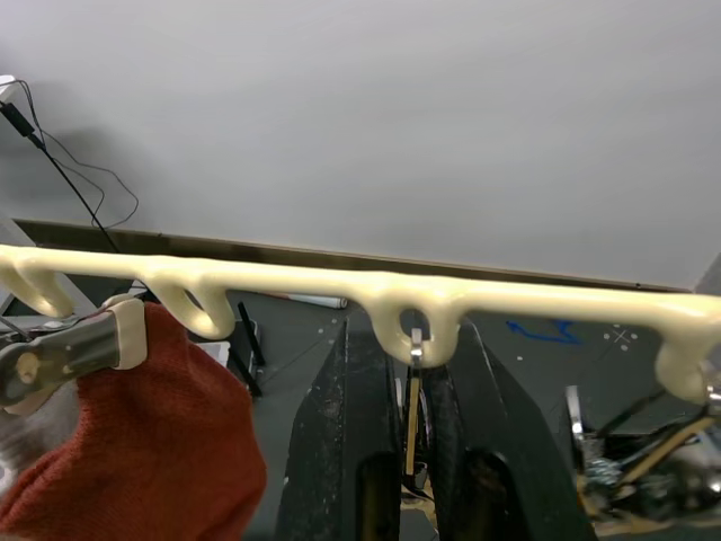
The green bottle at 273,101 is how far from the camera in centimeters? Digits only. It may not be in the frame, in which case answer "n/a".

n/a

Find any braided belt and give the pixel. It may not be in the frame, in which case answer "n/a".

n/a

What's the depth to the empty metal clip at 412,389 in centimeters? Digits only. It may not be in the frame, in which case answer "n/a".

7.4

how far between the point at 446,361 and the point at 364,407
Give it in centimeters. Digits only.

1.6

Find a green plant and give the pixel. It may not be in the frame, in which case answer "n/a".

n/a

